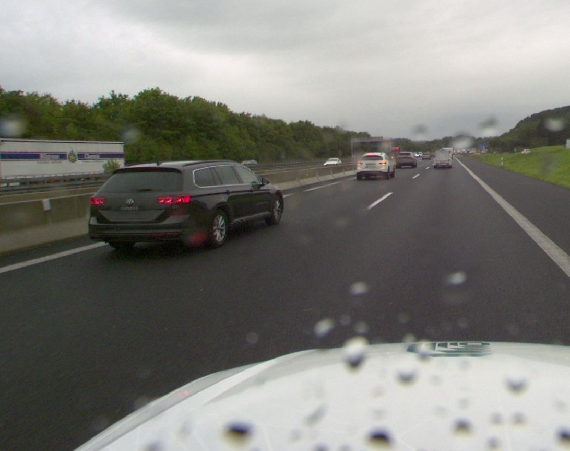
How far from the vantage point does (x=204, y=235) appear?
8.86 meters

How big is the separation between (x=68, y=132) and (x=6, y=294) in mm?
74602

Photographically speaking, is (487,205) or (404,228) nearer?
(404,228)

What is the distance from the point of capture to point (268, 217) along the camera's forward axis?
37.8ft

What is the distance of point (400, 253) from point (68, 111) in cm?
8335

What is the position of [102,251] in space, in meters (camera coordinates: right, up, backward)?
(-2.25, -0.27, -7.98)

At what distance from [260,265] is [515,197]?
1056 cm

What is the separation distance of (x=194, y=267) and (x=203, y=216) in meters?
1.40

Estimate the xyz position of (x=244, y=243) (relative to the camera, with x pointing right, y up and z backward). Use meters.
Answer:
(-0.56, -0.28, -9.60)

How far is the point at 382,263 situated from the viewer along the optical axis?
23.3 feet

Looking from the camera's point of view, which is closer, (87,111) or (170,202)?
(170,202)

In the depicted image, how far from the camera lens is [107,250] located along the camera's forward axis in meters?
7.99

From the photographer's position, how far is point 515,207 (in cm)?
1235

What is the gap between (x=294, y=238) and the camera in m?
9.75

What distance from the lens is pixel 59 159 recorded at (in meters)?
47.9

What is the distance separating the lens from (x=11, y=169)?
43.7 meters

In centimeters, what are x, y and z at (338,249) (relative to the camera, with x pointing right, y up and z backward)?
(91, -38, -827)

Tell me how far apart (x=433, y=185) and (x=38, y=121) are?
65.6 metres

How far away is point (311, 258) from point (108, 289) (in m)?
2.55

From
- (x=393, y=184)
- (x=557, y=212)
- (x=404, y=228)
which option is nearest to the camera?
(x=404, y=228)

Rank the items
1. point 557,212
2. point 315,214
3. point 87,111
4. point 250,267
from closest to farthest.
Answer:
point 250,267
point 557,212
point 315,214
point 87,111

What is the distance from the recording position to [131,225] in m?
7.85

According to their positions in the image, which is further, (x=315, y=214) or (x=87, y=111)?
(x=87, y=111)
